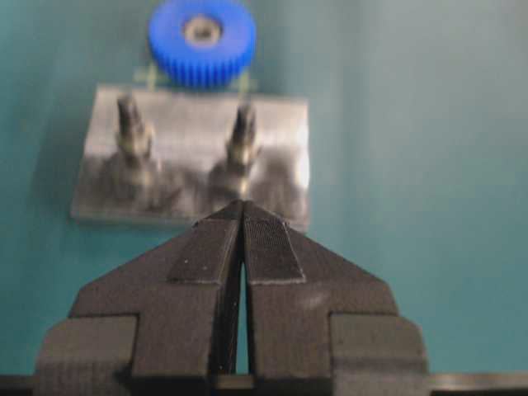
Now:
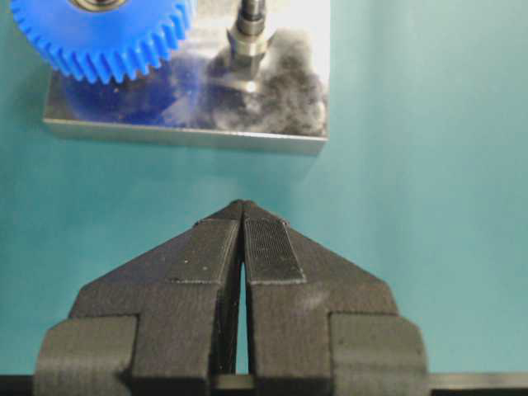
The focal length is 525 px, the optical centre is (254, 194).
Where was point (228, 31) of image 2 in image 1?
[226, 143]
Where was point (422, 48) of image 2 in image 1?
[386, 162]
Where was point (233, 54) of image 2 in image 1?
[229, 162]
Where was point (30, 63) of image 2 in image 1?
[61, 167]
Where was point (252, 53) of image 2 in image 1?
[245, 161]
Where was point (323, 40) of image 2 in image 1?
[303, 153]
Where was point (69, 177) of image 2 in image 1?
[87, 260]
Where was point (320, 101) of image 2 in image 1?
[300, 201]
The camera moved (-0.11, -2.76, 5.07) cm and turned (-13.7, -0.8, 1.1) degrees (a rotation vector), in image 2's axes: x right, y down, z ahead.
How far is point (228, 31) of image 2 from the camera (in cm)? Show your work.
In image 1: (226, 143)
Lens distortion: small
Without the rotation = (226, 143) rotated by (13.7, 0.8, -1.1) degrees = (230, 11)
Parallax in y = 11 − 31 = -20 px
Pixels from centre = 11 − 194 = -183 px
Depth = (focal length × move down − pixels from centre × move ahead) ÷ parallax = (525 × (-2.76) − (-183) × 5.07) ÷ (-20) = (-1449 − (-927.81)) ÷ (-20) = -521.19 ÷ (-20) = 26.1 cm
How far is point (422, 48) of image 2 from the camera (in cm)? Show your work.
In image 1: (386, 162)
Lens distortion: small
Without the rotation = (386, 162) rotated by (13.7, 0.8, -1.1) degrees = (398, 28)
Parallax in x = 398 − 422 = -24 px
Pixels from centre = 398 − 254 = 144 px
Depth = (focal length × move right − pixels from centre × move ahead) ÷ parallax = (525 × (-0.11) − 144 × 5.07) ÷ (-24) = (-57.75 − 730.08) ÷ (-24) = -787.83 ÷ (-24) = 32.8 cm
